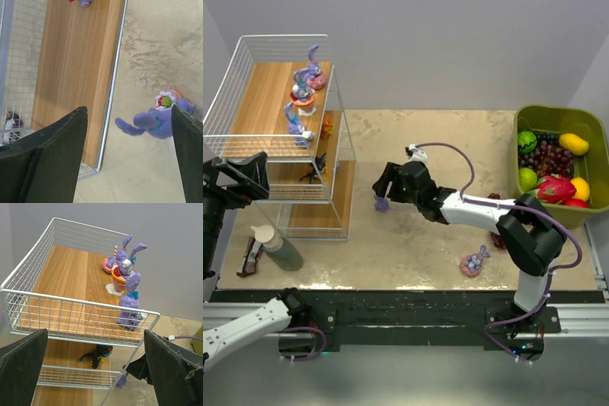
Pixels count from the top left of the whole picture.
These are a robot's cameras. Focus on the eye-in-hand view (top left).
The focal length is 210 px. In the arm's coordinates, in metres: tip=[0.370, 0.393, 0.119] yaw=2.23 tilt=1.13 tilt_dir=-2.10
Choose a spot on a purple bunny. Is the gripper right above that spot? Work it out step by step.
Purple bunny: at (160, 119)
Going straight down, the gripper lands at: (164, 110)
Gap right in the image ≈ -0.003 m
Gap up in the image ≈ -0.008 m
Image right, in the arm's axes = (cos(yaw), sin(yaw)) = (cos(2.23), sin(2.23)) = (-0.612, 0.790)
Image up, in the arm's axes = (-sin(yaw), cos(yaw)) = (-0.790, -0.612)
Move = gap right × image right + gap up × image up = -0.003 × (-0.612, 0.790) + (-0.008) × (-0.790, -0.612) = (0.008, 0.003) m
Goal = tip + move = (0.370, 0.393) + (0.008, 0.003) = (0.378, 0.396) m
Distance to move = √(0.008² + 0.003²) = 0.009 m
Lined up (within 0.02 m)? 0.009 < 0.02, so yes
